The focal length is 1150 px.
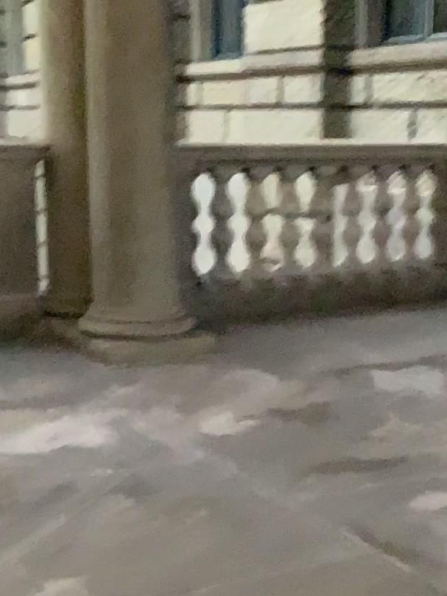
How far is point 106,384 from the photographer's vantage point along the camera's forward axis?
4787mm

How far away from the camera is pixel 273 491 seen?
342 centimetres

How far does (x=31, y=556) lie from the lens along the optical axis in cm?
294

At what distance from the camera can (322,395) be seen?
14.9ft

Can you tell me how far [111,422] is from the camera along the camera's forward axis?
165 inches

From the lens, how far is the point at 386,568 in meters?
2.85

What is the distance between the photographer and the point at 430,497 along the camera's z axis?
132 inches

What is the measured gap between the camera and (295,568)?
2.86 metres
